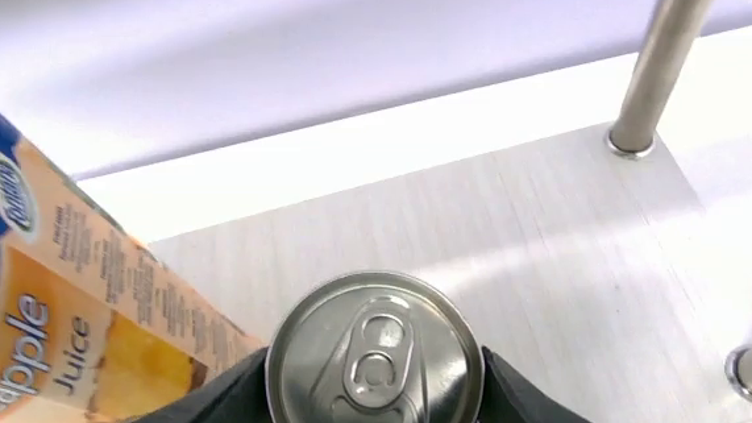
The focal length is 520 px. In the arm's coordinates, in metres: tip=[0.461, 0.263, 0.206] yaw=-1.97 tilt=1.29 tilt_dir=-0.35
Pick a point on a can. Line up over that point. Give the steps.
Can: pixel (374, 370)
Going straight down, the gripper lands at: (376, 339)
Offset right in the picture ~ 0.004 m
Offset up in the picture ~ -0.014 m
Picture right, in the arm's axes = (cos(yaw), sin(yaw)) = (cos(-1.97), sin(-1.97)) = (-0.389, -0.921)
Picture up, in the arm's axes = (-sin(yaw), cos(yaw)) = (0.921, -0.389)
Move = offset right * picture right + offset up * picture up = 0.004 * (-0.389, -0.921) + (-0.014) * (0.921, -0.389) = (-0.014, 0.002) m
New position = tip + move = (0.461, 0.263) + (-0.014, 0.002) = (0.447, 0.265) m
Length of the move = sqrt((-0.014)**2 + 0.002**2) = 0.014 m
Lined up to begin with (within 0.02 m)? 0.014 < 0.02, so yes
